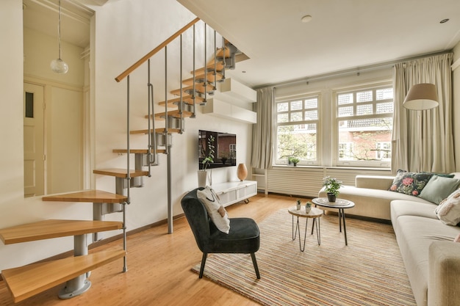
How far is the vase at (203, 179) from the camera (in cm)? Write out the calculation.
Endpoints: (202, 169), (202, 187)
Physical size ≈ 30.3 cm
Size in pixels = 187 - 169 = 18 px
Focal length ≈ 210 px
Depth = focal length * physical size / size in pixels = 210 * 30.3 / 18 = 353.5 cm
